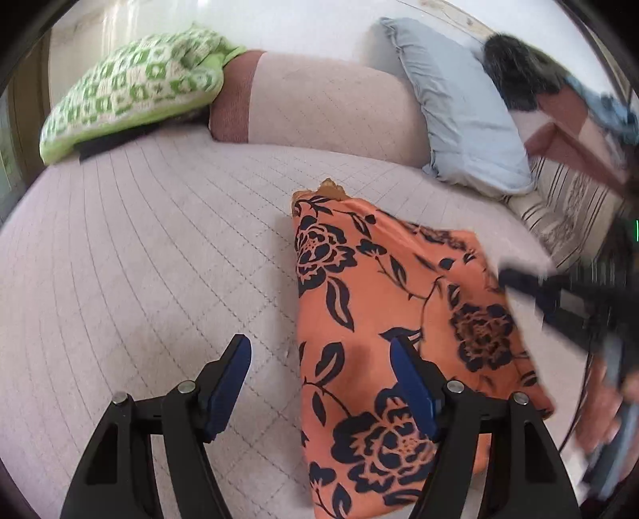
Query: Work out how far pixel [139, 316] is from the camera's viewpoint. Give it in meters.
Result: Around 0.180 meters
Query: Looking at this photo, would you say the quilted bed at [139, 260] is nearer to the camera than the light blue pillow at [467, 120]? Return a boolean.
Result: True
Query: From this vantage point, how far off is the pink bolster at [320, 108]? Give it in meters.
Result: Around 0.447 meters
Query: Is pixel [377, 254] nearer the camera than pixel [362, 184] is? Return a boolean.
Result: True
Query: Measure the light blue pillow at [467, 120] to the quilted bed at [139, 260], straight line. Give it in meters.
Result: Around 0.636 meters
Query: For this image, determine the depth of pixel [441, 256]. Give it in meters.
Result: Around 0.248 meters
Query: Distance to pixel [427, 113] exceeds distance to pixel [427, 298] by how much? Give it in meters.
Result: Around 0.252 meters
